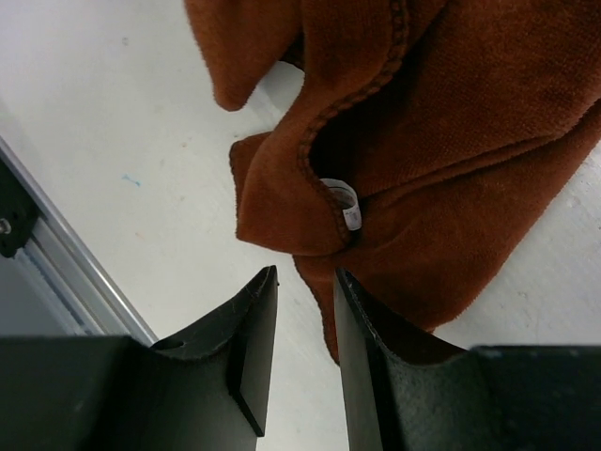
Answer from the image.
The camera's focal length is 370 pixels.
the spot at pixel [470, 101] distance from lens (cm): 11
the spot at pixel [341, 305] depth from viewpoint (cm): 13
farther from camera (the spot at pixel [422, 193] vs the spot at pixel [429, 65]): spot at pixel [422, 193]
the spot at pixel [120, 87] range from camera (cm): 21
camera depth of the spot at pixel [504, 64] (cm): 10
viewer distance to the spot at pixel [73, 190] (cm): 26
